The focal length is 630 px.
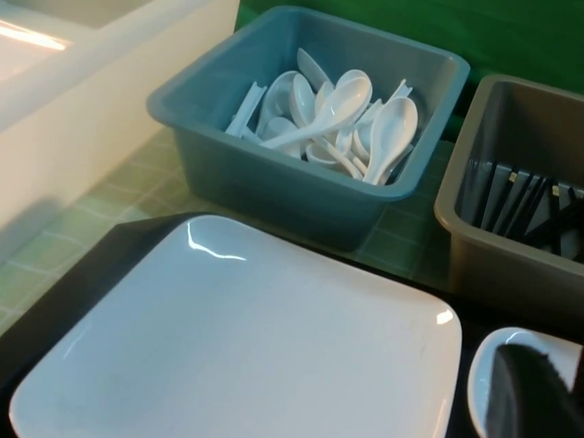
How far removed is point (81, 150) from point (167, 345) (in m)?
0.180

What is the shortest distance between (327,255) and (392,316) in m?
0.084

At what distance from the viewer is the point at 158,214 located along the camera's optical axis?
0.538 metres

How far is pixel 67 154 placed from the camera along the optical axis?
488mm

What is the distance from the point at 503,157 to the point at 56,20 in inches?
21.50

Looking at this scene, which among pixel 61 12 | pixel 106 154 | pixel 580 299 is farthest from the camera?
pixel 61 12

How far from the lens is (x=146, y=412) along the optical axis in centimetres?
38.6

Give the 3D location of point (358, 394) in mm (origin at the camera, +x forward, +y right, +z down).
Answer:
(405, 43, 115)

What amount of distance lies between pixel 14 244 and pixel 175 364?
16.4 cm

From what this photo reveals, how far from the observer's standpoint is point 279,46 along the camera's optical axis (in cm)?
65.9

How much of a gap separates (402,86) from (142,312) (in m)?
0.353

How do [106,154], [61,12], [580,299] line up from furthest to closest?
[61,12] > [106,154] > [580,299]

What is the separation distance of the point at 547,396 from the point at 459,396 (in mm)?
347

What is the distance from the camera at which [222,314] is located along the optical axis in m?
0.450

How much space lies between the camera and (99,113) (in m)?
0.502

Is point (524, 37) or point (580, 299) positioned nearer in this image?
point (580, 299)

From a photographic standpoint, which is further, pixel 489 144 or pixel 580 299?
pixel 489 144

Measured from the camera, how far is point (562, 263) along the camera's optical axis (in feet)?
1.320

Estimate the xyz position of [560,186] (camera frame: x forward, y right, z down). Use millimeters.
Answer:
(620, 271, -33)

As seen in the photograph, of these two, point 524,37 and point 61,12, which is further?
point 61,12

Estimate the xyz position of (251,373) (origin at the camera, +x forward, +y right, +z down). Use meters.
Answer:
(0.414, -0.027, 0.102)

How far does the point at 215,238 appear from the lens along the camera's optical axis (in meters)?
0.495

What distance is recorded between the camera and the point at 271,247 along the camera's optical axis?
49.5 centimetres
